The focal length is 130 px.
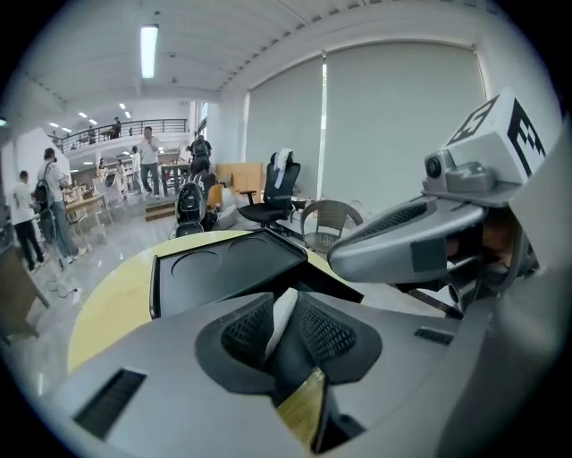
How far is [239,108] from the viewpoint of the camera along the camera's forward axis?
216.6cm

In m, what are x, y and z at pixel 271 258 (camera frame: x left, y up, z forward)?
(0.025, -0.053, 0.242)

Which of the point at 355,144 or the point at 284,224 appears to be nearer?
the point at 355,144

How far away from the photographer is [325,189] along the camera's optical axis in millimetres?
1739

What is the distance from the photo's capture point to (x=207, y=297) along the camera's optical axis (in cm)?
15.1

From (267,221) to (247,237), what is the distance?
115.1 centimetres

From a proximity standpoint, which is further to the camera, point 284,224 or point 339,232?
point 284,224

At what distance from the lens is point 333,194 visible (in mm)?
1683

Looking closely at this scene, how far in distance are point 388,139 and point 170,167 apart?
183.34 inches

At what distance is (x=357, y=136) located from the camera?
1276mm

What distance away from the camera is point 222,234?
1.538 ft

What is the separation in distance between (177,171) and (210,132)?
1.47 meters

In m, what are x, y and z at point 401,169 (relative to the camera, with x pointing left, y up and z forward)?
(-1.216, 0.621, 1.086)

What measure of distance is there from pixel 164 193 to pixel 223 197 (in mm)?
2362

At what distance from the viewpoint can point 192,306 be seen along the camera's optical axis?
0.13 m

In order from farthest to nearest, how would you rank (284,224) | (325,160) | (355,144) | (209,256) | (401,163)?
(284,224)
(325,160)
(355,144)
(401,163)
(209,256)

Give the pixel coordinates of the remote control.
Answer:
[279, 326]

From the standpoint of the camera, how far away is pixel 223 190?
2258mm
